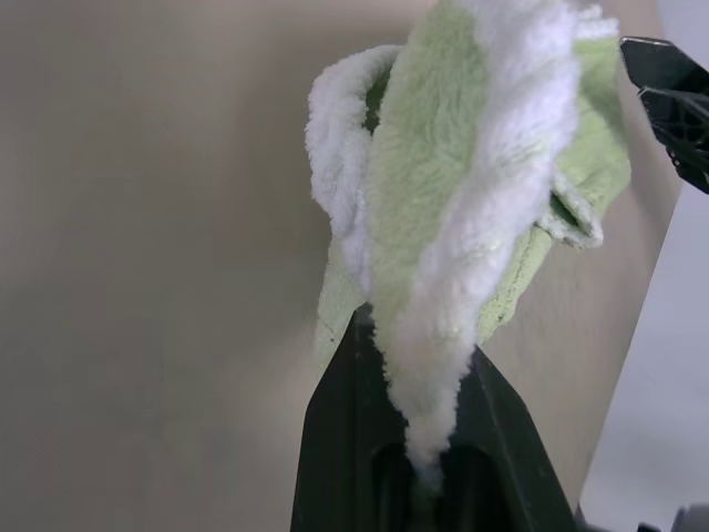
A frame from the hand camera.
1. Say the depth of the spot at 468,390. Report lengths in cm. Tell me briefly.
The depth of the spot at 468,390 is 6.2 centimetres.
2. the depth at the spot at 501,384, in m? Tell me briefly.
The camera is separated from the spot at 501,384 by 0.066 metres.
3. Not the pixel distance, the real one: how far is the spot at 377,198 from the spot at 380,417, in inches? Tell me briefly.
A string stretched from the spot at 377,198 to the spot at 380,417 would measure 1.3 inches.
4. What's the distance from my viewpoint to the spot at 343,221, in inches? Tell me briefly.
The spot at 343,221 lies at roughly 3.1 inches from the camera.
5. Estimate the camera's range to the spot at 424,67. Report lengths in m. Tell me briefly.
Seen from the camera, the spot at 424,67 lies at a depth of 0.071 metres.
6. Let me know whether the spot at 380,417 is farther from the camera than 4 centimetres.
yep
